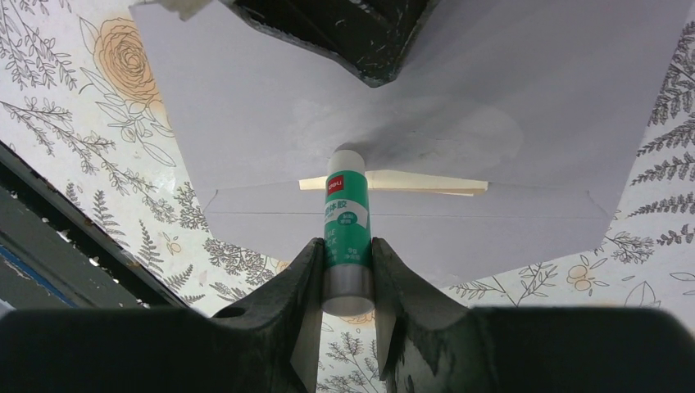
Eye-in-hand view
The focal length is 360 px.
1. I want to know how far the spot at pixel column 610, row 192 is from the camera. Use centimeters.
16.5 cm
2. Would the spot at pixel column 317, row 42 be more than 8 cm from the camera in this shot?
yes
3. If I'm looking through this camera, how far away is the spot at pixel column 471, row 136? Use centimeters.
16.2 cm
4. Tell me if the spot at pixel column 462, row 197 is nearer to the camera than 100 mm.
no
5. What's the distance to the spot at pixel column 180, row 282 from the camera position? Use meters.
0.252 m
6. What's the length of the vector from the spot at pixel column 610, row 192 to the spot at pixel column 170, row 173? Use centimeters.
22.9 cm
